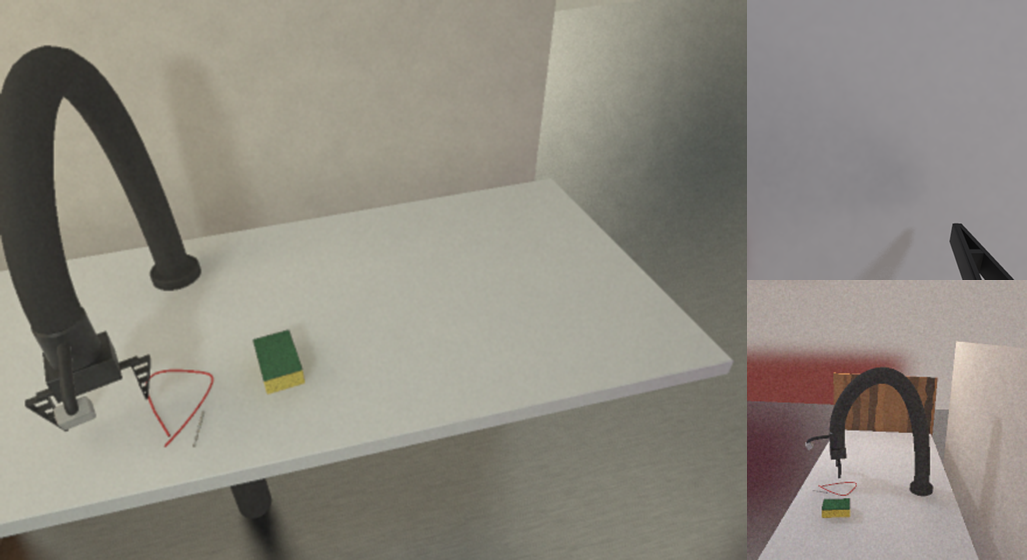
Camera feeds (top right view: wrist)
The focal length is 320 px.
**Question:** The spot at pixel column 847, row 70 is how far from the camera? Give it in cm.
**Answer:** 13 centimeters

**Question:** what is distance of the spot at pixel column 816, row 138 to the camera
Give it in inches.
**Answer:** 6 inches

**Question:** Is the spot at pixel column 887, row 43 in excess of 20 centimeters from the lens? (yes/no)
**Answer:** no

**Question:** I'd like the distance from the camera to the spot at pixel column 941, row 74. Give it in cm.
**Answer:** 14 centimeters

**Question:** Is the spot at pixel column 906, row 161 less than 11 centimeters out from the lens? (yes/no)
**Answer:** no

